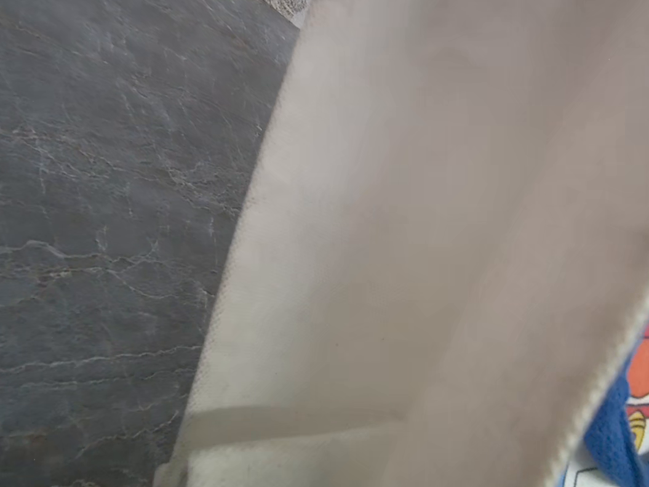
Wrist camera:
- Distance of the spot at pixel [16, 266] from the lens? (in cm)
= 15.1
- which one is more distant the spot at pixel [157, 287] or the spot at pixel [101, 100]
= spot at pixel [101, 100]
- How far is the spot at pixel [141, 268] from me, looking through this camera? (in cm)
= 17.9
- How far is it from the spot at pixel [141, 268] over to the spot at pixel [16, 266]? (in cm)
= 3.9
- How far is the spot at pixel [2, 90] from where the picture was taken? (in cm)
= 17.9
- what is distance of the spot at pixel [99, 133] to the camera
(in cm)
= 19.7
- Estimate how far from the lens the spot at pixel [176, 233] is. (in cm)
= 19.7
